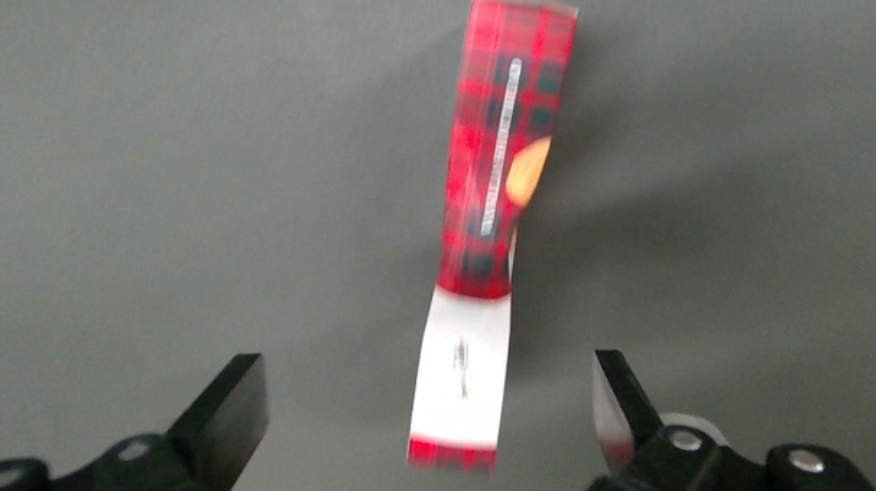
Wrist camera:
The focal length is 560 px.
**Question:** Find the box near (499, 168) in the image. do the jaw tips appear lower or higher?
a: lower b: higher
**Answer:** a: lower

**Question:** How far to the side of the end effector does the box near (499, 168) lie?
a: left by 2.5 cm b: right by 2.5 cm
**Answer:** b: right by 2.5 cm

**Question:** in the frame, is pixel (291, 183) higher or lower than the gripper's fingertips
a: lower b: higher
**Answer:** b: higher

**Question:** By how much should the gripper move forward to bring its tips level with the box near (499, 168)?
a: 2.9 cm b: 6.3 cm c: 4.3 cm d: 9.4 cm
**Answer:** b: 6.3 cm

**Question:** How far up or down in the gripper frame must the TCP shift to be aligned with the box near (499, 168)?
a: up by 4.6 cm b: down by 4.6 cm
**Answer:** a: up by 4.6 cm

